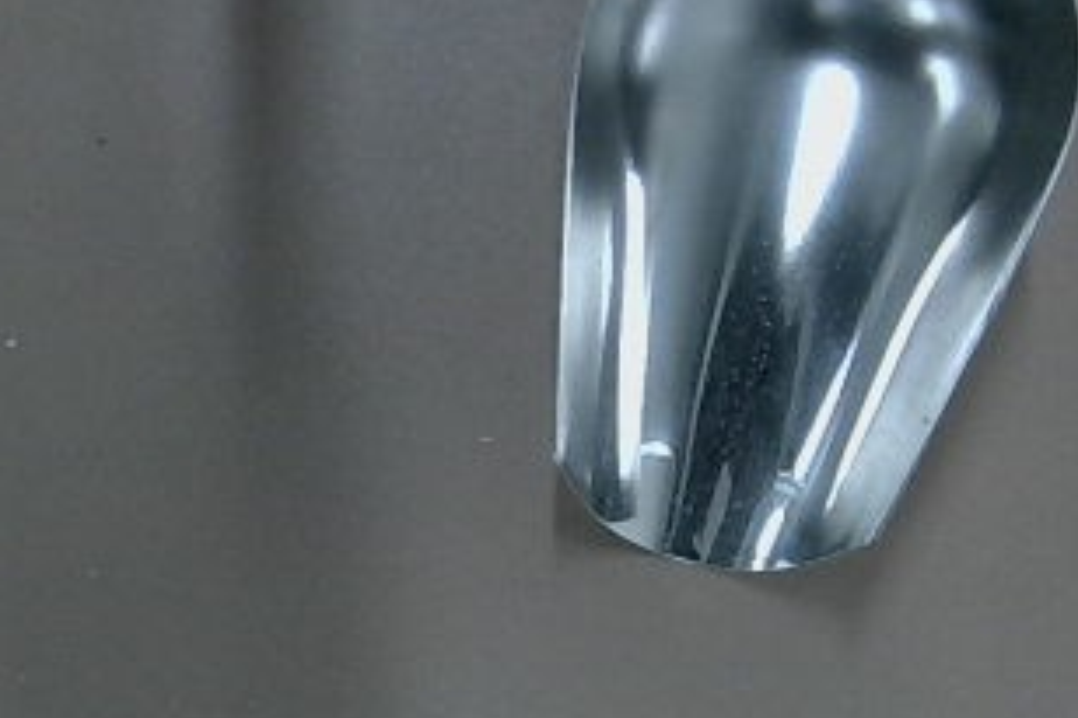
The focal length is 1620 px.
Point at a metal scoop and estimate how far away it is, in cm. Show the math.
Pixel: (831, 54)
Opposite edges: (575, 105), (1047, 191)
Size in the image = √((1047 - 575)² + (191 - 105)²) = 480 px
Real size ≈ 9.3 cm
Depth = focal length × real size / size in the image = 1620 × 9.3 / 480 = 31.4 cm
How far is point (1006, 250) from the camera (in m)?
0.318
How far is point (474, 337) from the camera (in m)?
0.357
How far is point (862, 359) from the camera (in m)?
0.324
